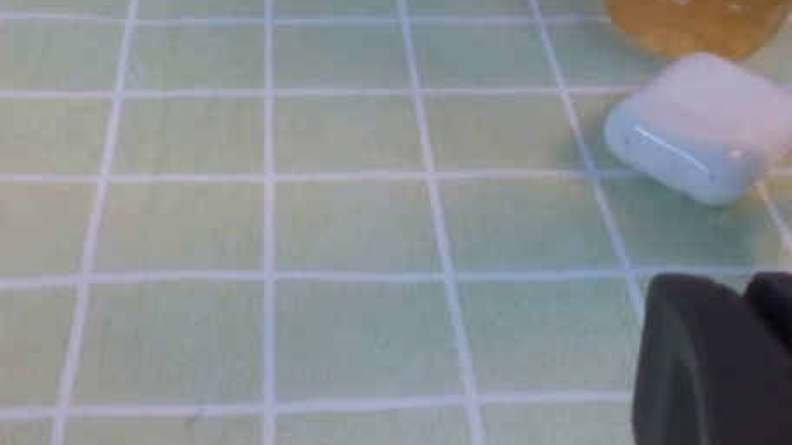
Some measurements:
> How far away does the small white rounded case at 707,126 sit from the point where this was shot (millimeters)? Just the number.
301
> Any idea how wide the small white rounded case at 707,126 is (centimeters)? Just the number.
4.2
